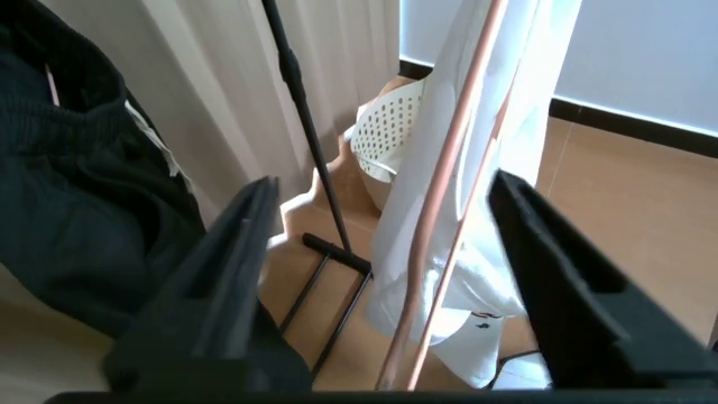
Relative to the camera, the spot at column 224, row 192 sits at a depth of 958 millimetres.
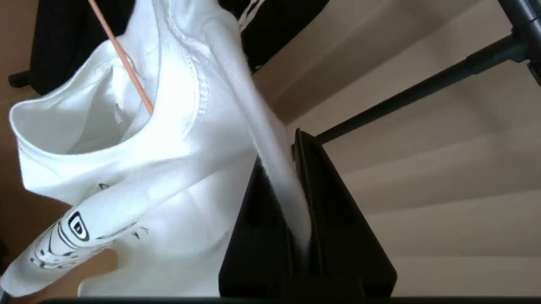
Relative to the camera, the spot at column 344, row 50 sits at a depth of 644 millimetres.
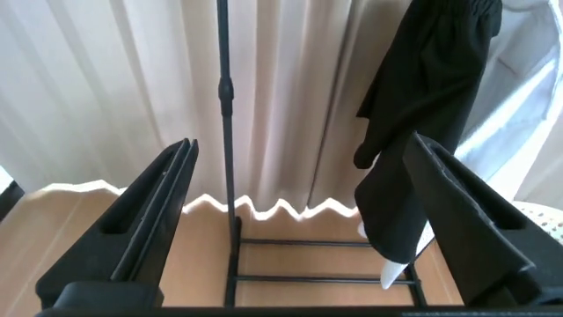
Relative to the camera, the spot at column 170, row 139 sits at a depth of 1126 millimetres.
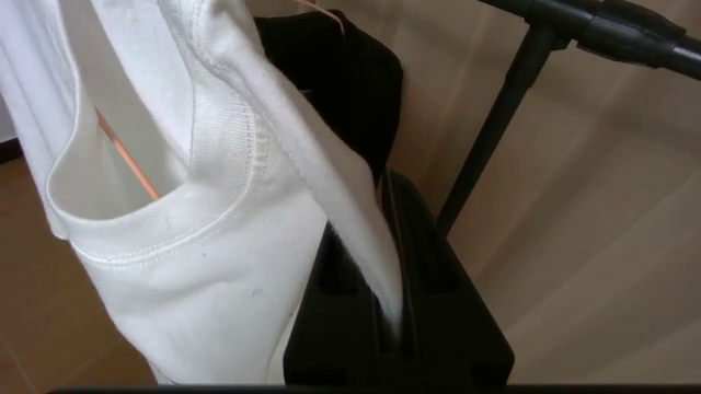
Relative to the camera, the spot at column 564, row 228 sits at a depth of 601 millimetres.
